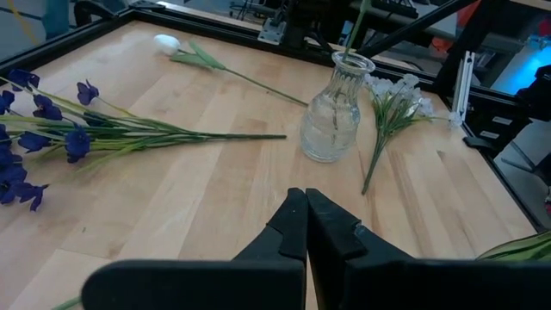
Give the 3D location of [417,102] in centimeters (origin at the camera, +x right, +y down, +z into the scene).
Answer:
(27.8, -11.2, 55.3)

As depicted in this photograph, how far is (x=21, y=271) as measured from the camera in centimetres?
20.5

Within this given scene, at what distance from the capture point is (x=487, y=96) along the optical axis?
0.666 meters

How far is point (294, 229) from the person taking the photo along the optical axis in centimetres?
7.2

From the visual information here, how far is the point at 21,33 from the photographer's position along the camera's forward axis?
7.047 feet

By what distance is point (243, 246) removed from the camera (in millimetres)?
257

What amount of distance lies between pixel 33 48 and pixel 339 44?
3.110ft

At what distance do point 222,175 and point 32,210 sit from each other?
17.2 centimetres

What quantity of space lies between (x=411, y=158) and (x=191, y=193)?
330 mm

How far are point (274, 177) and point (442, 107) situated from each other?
47.6cm

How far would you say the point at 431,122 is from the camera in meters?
0.535

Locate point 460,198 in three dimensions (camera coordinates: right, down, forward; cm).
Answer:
(24.9, 5.5, 37.7)

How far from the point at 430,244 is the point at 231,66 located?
0.443 meters

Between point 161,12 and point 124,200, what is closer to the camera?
point 124,200

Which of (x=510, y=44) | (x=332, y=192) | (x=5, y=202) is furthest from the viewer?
(x=510, y=44)

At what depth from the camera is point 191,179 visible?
1.001 feet

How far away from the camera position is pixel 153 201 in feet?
0.902

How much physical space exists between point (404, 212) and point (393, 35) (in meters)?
0.440

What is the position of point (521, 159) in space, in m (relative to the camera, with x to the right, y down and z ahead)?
(2.062, 0.012, 2.335)

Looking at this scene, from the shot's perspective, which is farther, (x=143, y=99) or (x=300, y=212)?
(x=143, y=99)

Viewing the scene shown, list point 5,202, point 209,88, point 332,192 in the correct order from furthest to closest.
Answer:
1. point 209,88
2. point 332,192
3. point 5,202

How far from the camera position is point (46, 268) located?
0.209 m

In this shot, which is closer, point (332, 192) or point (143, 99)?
point (332, 192)
